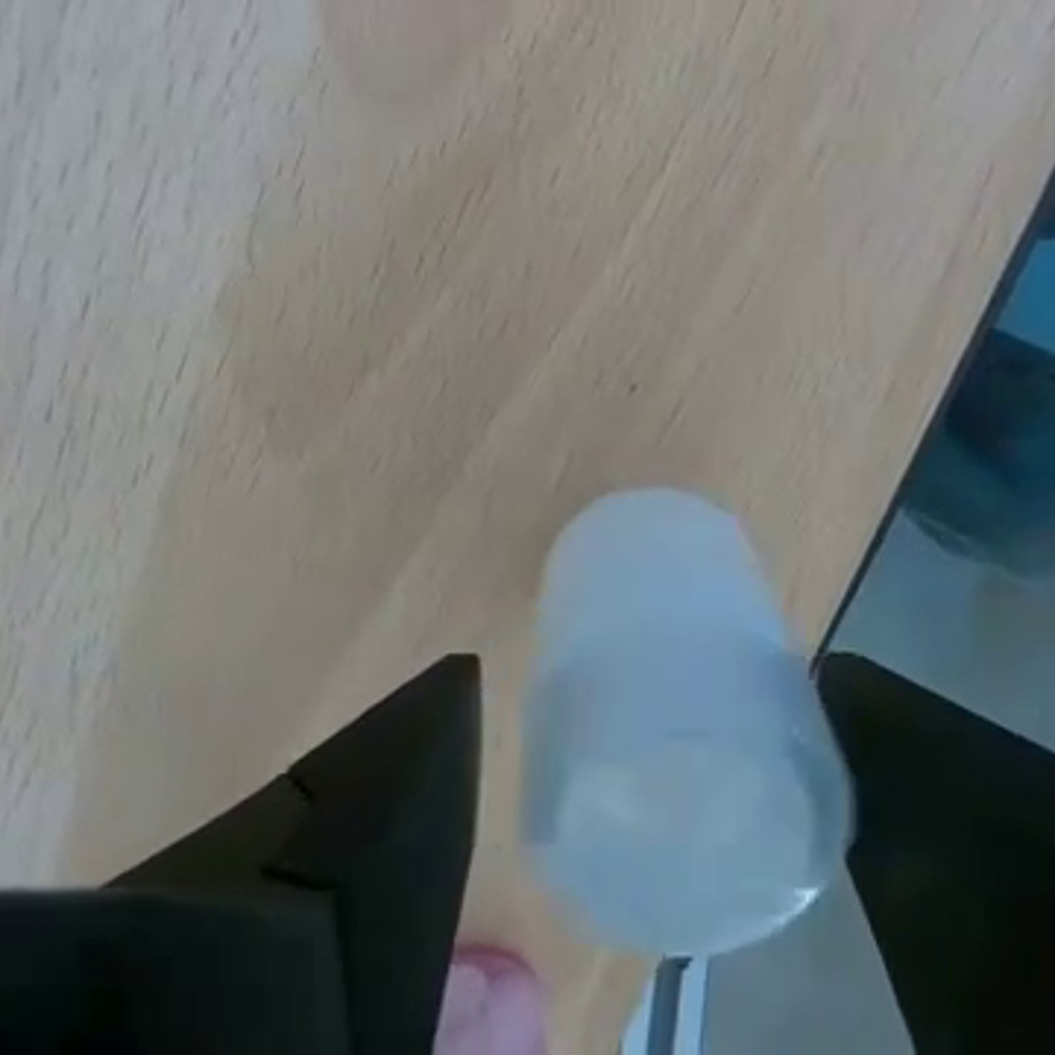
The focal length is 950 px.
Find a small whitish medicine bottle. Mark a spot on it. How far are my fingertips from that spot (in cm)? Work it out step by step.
Where the fingertips would meet: at (645, 703), depth ≈ 11.0 cm
Small whitish medicine bottle: at (687, 795), depth ≈ 9.2 cm
Forward = object depth − fingertip depth = 9.2 − 11.0 = -1.8 cm
Right of the fingertips ≈ 0.2 cm
Down from the fingertips ≈ 0.6 cm
Total distance = √(forward² + right² + down²) = √((-1.8)² + 0.2² + 0.6²) = 1.9 cm
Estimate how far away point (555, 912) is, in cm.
16.5
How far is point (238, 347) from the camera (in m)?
0.131
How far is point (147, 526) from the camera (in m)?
0.137
